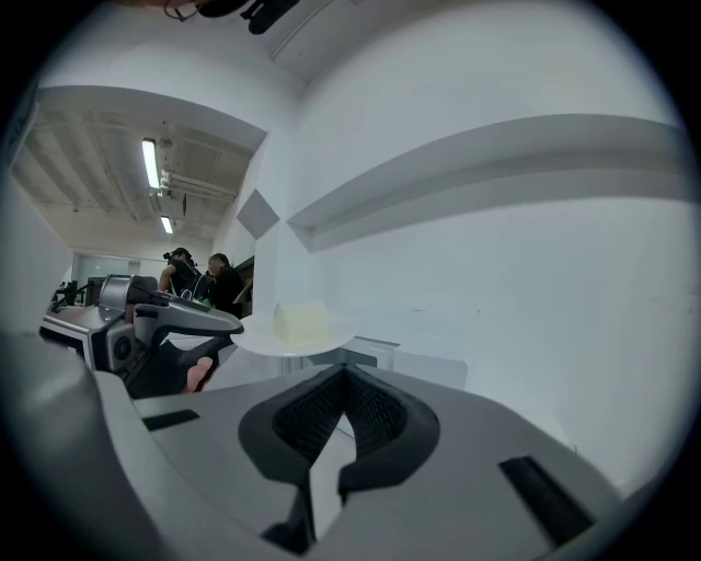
Q1. distance from camera to the flat disc at (260, 342)?
A1. 15 cm

Q2. How big is the depth gap between the spot at pixel (202, 205) and the block at (302, 321)?
A2. 259 cm

Q3. Is the gap between the camera and the spot at pixel (391, 216) smaller than 30 cm? Write 1 for yes and 0 for no.
A3. 0

Q4. In this picture, how far from the camera is the spot at pixel (445, 139)?
A4. 32 cm

Q5. Need depth of the spot at pixel (437, 253) from the camera.
A5. 47 cm

Q6. Who's farther from the camera here, the spot at pixel (215, 237) or the spot at pixel (275, 287)?
A6. the spot at pixel (215, 237)

